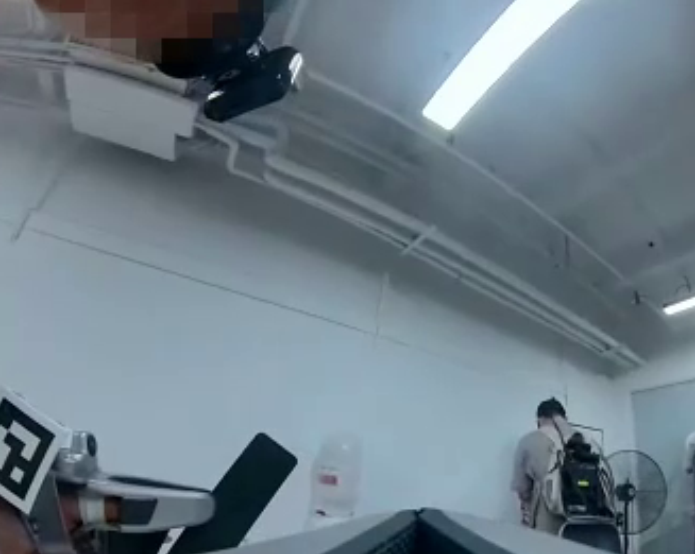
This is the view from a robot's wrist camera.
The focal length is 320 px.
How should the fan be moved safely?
Switch it off first and hold it by the stand, keeping fingers away from the blades.
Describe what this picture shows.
An upward-tilted view of a white-walled room with ceiling pipes and bright lights, with a gripper at the lower left and someone wearing a backpack in the background.
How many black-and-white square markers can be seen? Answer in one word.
One
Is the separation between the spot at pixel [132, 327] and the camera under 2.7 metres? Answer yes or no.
yes
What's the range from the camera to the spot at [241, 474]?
roughly 0.24 metres
